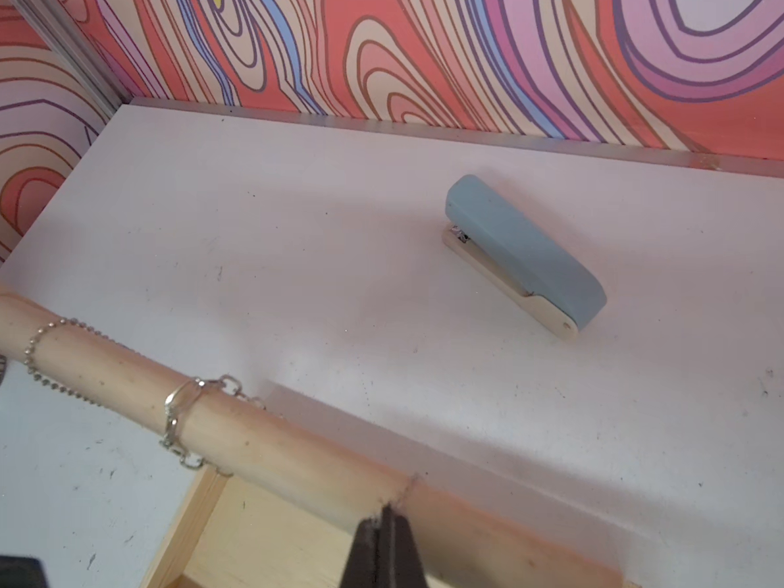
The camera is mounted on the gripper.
Q1. Tell me the actual length of the blue stapler. Round it.
A1. Roughly 6 inches

Q2. distance from camera to the blue stapler? Round it.
A2. Roughly 14 inches

Q3. The blue stapler less wide than 1.1 inches?
A3. No

